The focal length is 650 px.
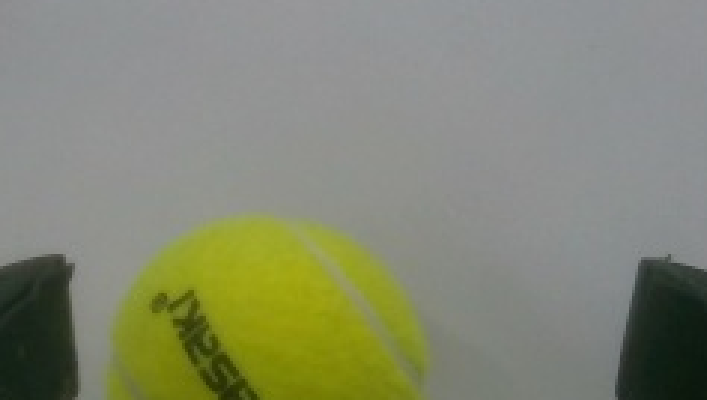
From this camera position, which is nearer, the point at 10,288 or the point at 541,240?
the point at 10,288

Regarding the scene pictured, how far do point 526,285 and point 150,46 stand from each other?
17.6 cm

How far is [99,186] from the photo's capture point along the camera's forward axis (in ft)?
0.71

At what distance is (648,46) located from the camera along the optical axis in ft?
0.98

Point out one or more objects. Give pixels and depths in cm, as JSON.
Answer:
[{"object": "ball", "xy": [269, 377], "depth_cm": 10.7}]

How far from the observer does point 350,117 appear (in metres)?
0.25

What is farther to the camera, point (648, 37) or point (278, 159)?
point (648, 37)

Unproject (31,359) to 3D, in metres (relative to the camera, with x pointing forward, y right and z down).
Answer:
(0.075, -0.040, 0.020)

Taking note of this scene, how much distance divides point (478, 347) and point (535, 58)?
0.14 meters

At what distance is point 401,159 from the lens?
0.779ft

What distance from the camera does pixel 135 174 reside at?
22.1 centimetres

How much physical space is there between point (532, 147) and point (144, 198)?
141 millimetres

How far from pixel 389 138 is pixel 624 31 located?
5.17 inches

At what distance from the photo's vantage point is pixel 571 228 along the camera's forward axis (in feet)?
0.74

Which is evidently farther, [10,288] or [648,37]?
[648,37]

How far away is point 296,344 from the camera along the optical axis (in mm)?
109

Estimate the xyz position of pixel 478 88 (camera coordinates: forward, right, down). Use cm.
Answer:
(26.8, 4.9, -4.4)

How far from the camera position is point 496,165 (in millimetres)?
241
